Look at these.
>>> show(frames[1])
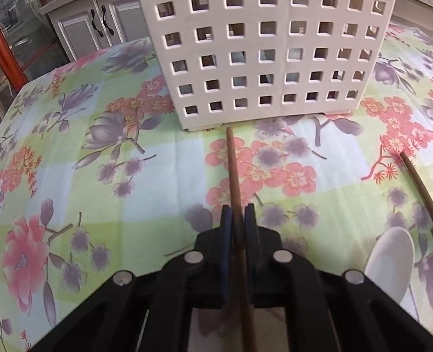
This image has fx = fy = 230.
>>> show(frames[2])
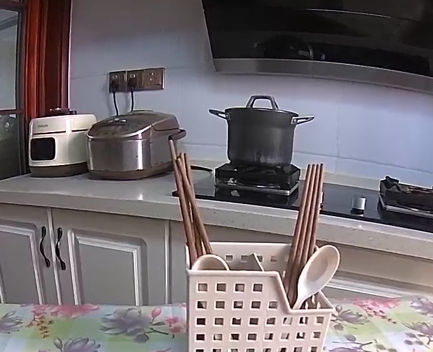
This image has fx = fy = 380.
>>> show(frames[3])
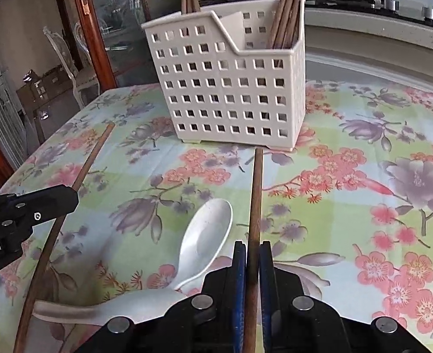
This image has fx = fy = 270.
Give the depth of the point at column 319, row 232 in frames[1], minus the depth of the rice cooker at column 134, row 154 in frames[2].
-102.2 centimetres
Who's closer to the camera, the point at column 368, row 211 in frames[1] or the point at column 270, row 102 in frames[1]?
The point at column 368, row 211 in frames[1]
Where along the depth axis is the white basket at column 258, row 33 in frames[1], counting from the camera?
10.3 centimetres
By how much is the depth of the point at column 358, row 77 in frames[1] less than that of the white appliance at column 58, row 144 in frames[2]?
109.5 centimetres
